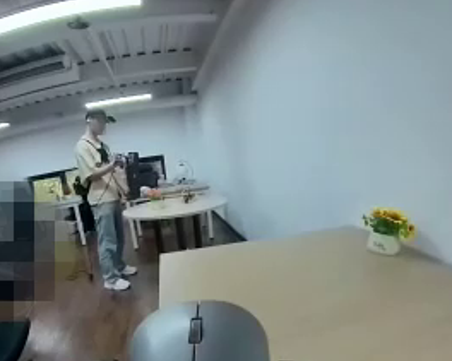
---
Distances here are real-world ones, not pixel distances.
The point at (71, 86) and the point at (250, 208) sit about 4.0 m from each other.
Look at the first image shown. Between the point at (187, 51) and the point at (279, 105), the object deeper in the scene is the point at (187, 51).
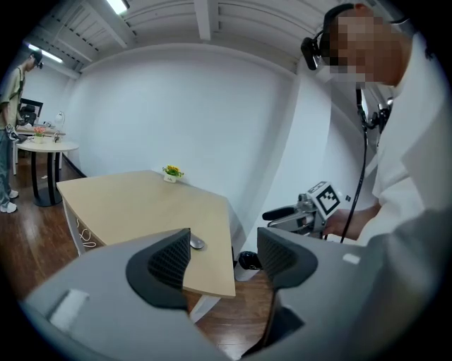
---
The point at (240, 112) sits 1.1 m from the camera.
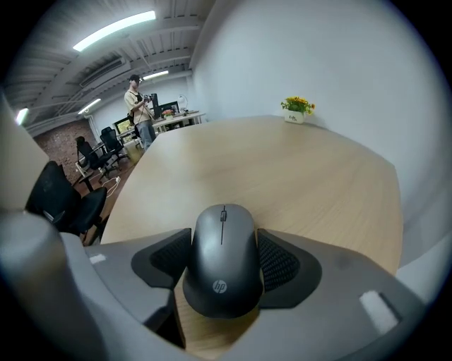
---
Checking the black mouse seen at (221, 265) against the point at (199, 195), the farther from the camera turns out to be the point at (199, 195).
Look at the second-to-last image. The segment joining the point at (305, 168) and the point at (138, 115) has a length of 2.1 m.
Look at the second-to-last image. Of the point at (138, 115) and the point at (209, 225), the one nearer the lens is the point at (209, 225).
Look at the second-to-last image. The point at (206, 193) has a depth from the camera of 1.1 m.
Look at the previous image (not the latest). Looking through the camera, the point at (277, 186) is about 1.0 m away.
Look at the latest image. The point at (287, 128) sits 0.5 m from the camera.
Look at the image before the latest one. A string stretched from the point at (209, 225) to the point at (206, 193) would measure 0.6 m.
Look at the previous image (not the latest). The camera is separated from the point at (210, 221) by 0.6 m.
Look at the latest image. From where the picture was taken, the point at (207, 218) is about 0.1 m away.
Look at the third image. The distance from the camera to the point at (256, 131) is 0.4 m.
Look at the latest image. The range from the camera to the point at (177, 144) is 0.4 m.
